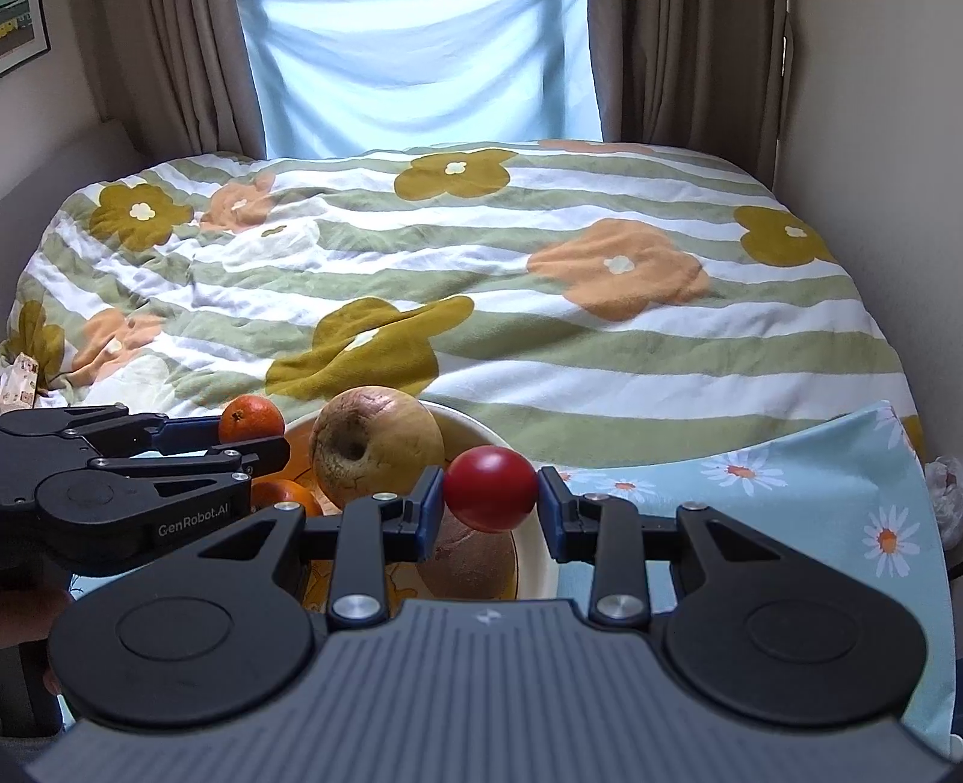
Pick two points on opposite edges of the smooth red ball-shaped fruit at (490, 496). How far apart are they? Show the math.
Real size ≈ 2.7 cm
Endpoints: (490, 445), (490, 532)
Size in pixels = 532 - 445 = 87 px
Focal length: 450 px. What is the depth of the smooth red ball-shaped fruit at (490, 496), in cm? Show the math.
Depth = focal length * real size / size in pixels = 450 * 2.7 / 87 = 14.0 cm
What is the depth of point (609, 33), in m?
0.914
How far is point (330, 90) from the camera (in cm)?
118.7
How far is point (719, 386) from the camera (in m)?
0.499
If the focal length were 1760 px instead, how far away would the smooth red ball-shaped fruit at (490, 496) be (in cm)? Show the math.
Depth = focal length * real size / size in pixels = 1760 * 2.7 / 87 = 54.6 cm
